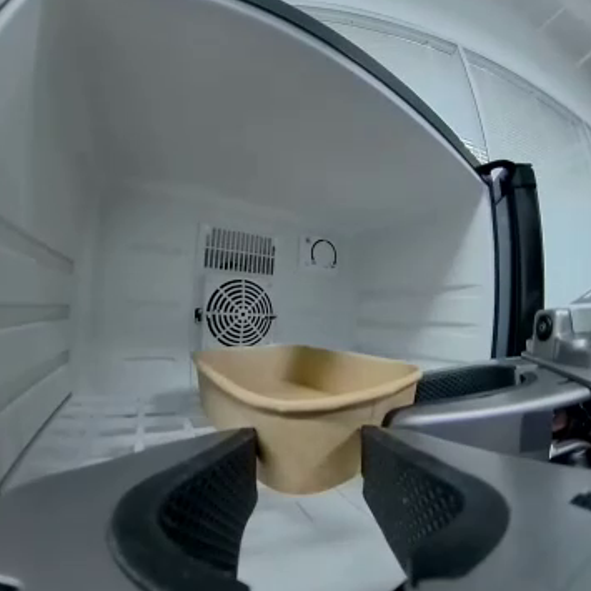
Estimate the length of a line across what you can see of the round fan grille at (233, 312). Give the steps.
Physical size ≈ 7.8 cm
Edge pixels: (207, 312), (272, 312)
Apparent size = 272 - 207 = 65 px
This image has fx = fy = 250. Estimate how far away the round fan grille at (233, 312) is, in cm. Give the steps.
Distance = focal length × physical size / apparent size = 250 × 7.8 / 65 = 30.0 cm
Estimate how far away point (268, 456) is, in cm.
9.4
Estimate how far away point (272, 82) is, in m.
0.121
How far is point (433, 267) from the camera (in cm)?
27.3
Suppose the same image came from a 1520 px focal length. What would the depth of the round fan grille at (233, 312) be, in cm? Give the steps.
Distance = focal length × physical size / apparent size = 1520 × 7.8 / 65 = 182.4 cm
